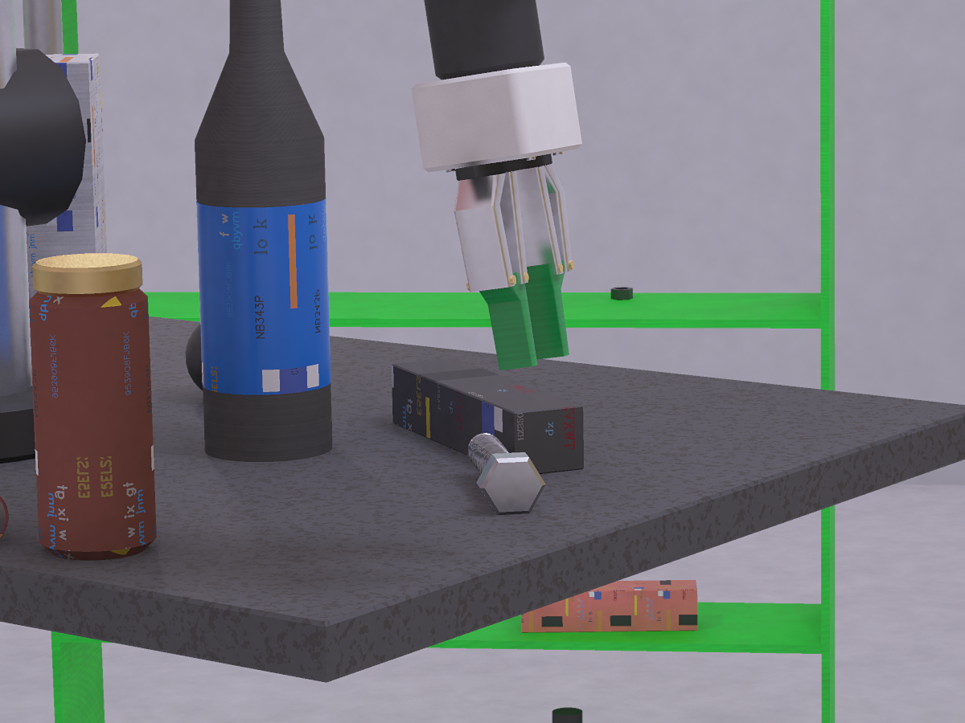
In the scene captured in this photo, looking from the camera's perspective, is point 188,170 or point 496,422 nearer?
point 496,422

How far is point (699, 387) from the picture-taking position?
2.205 m

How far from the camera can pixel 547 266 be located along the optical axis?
1715mm

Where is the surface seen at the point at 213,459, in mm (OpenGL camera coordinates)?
(-158, -58, -2003)

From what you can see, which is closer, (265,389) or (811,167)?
(265,389)

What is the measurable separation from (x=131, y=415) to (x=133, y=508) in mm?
49

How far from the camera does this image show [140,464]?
68.99 inches

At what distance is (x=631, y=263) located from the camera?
18.039ft

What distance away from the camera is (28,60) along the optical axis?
2037mm

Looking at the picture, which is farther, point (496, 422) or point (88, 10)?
point (88, 10)

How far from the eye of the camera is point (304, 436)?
6.561 feet

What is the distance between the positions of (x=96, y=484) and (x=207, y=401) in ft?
0.899

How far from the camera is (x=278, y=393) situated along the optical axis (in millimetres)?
1988

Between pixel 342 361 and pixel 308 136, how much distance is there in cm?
37.2

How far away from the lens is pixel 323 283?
78.83 inches

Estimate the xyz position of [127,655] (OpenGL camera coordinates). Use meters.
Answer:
(-0.472, -0.391, -4.531)

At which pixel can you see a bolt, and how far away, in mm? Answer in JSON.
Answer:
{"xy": [505, 475], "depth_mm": 1836}

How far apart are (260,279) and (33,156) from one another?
0.158 meters
